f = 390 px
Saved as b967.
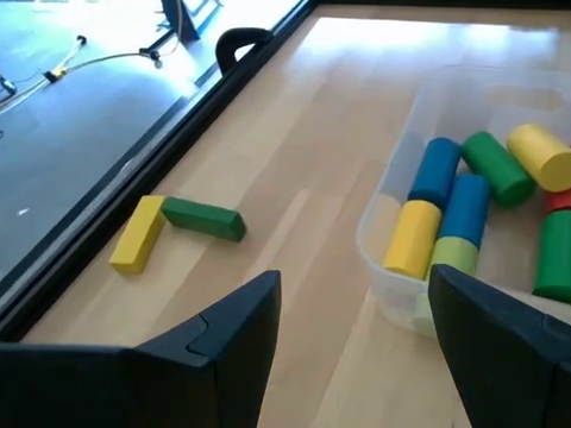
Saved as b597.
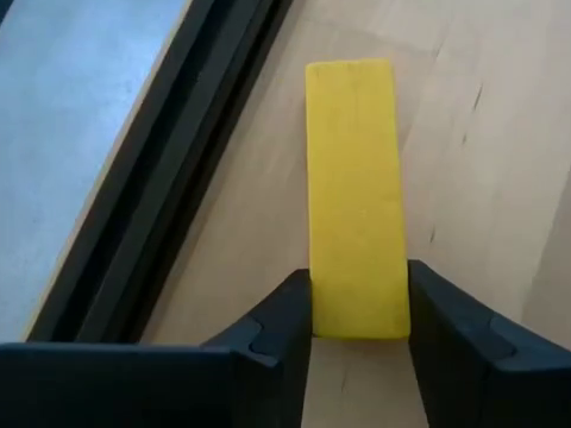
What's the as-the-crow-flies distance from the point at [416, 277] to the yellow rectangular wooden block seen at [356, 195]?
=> That's roughly 26 mm.
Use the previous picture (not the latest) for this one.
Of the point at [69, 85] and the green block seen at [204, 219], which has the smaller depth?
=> The green block seen at [204, 219], I think.
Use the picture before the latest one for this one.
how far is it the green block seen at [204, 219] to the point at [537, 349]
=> My estimate is 294 mm.
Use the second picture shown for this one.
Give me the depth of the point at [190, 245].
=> Looks like 119 mm.
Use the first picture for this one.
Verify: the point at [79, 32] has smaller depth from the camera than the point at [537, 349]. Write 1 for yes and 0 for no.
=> 0
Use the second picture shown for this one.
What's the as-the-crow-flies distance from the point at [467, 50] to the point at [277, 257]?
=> About 86 mm, straight-line.
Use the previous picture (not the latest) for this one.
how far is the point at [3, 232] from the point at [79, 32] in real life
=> Around 2129 mm.
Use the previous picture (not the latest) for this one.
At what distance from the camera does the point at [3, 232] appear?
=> Roughly 1801 mm from the viewpoint.
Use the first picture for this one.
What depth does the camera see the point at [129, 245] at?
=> Maybe 338 mm.
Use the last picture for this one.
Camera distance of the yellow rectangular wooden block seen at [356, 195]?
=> The depth is 100 mm.
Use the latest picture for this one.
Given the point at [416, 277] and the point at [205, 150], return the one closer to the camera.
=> Closer: the point at [416, 277]
